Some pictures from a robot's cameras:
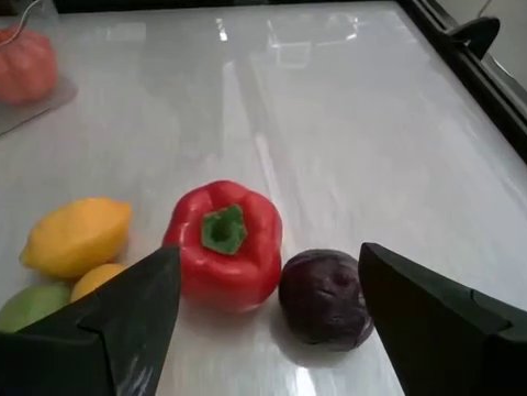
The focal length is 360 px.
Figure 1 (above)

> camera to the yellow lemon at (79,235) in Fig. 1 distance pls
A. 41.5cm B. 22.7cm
B
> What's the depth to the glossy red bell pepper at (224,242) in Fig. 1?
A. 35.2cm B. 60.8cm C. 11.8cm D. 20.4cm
D
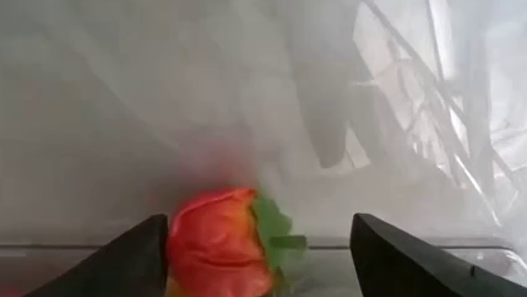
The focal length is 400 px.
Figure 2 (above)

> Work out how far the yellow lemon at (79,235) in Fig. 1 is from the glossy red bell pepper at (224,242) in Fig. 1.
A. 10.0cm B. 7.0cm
A
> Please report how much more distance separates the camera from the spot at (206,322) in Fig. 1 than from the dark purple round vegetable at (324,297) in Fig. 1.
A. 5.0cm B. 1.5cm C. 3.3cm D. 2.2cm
C
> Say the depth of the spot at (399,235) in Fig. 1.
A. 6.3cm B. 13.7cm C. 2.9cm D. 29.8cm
D
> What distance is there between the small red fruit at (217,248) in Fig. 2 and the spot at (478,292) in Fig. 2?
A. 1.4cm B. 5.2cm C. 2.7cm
B
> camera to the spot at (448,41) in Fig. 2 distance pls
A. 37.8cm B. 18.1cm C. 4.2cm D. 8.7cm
D
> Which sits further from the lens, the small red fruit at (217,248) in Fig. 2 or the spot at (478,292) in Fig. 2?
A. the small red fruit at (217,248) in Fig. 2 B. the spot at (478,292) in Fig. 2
A
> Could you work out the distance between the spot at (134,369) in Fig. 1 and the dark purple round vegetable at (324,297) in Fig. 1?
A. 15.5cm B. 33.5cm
A
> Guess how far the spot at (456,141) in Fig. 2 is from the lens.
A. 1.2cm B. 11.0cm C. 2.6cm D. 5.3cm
B
